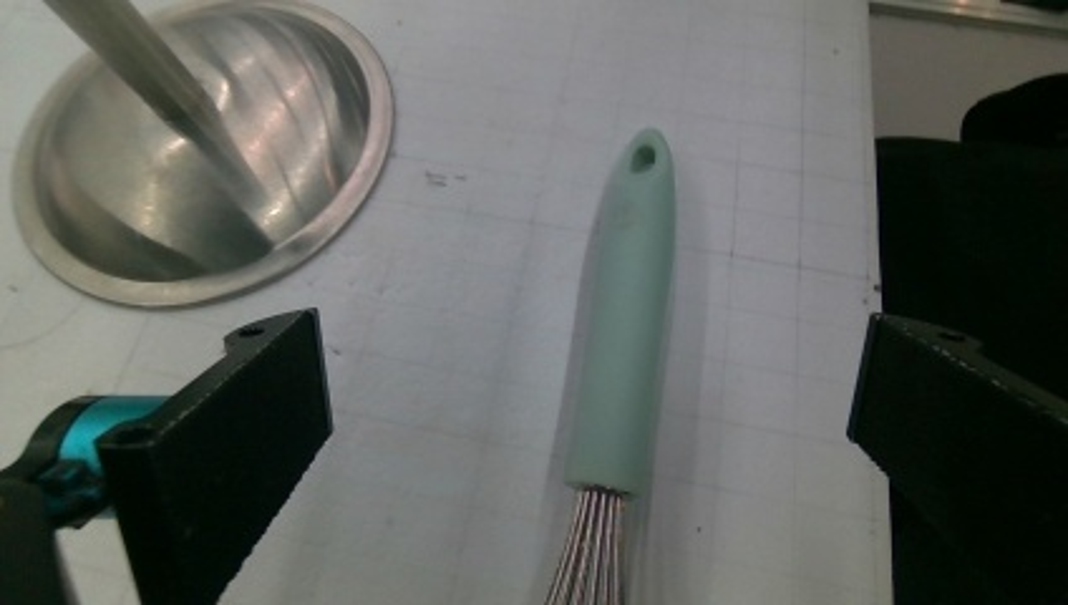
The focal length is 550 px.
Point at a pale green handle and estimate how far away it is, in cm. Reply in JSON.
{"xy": [610, 457], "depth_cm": 14.3}
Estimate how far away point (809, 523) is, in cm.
16.2
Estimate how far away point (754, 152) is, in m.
0.209
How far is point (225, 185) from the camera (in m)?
0.203
